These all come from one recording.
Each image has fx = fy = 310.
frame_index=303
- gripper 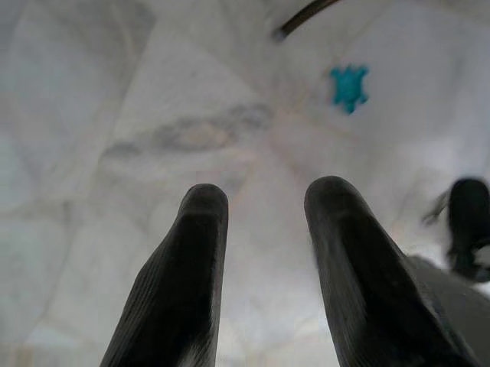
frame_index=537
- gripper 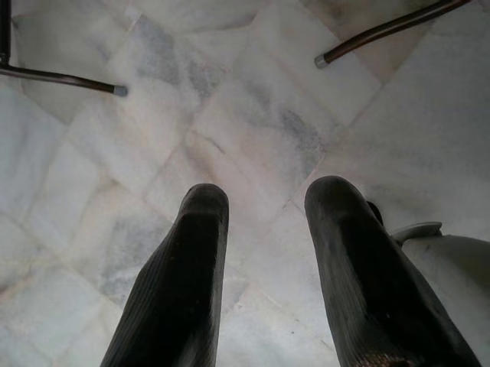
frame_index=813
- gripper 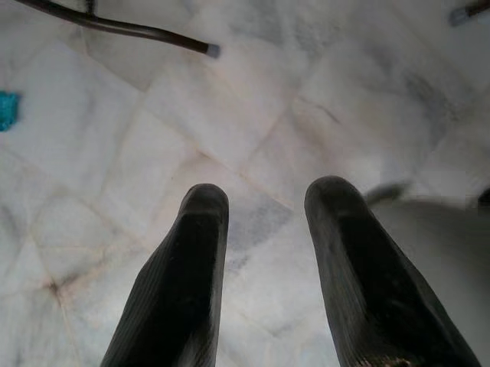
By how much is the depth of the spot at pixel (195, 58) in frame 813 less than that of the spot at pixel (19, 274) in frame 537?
162 mm
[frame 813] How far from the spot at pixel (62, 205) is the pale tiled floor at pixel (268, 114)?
542 mm
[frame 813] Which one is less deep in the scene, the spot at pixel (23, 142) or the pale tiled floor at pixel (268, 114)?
the pale tiled floor at pixel (268, 114)
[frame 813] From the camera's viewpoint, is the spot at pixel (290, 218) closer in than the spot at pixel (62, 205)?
yes
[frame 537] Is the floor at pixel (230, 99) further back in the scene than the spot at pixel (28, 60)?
no
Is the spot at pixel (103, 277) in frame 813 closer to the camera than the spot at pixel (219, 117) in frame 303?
no
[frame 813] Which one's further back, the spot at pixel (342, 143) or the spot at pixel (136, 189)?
the spot at pixel (136, 189)
